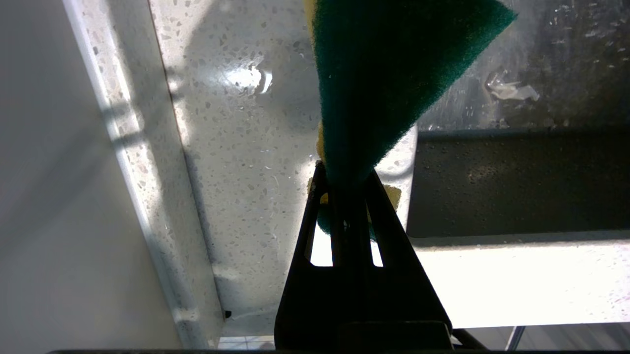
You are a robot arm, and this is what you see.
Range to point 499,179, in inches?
13.8 inches
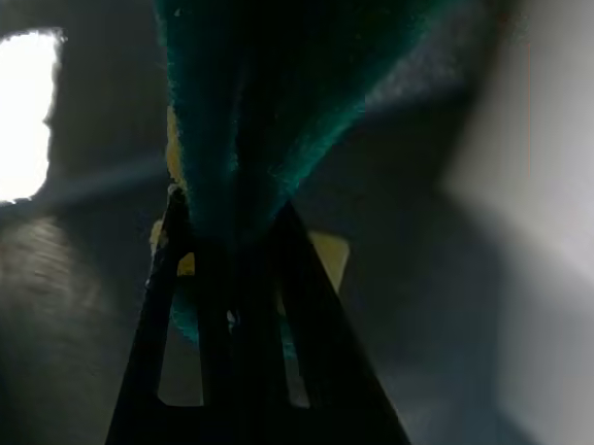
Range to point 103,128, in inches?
14.6 inches
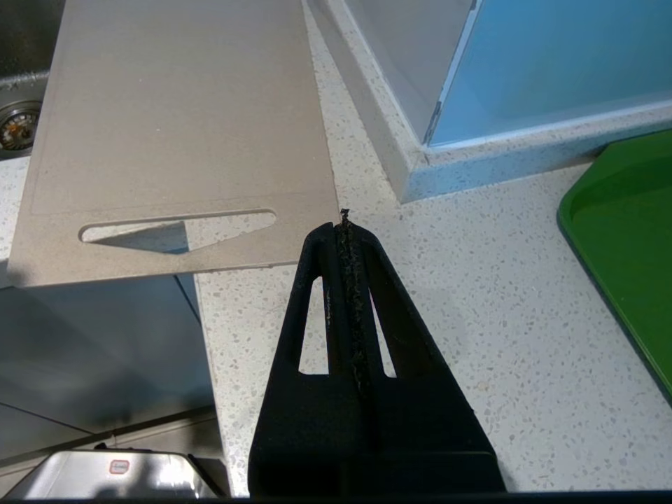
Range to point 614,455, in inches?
11.7 inches
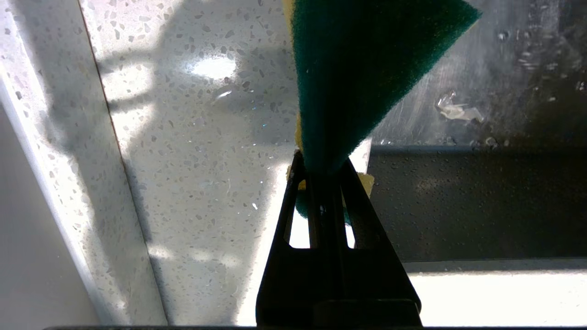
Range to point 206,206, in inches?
8.1 inches
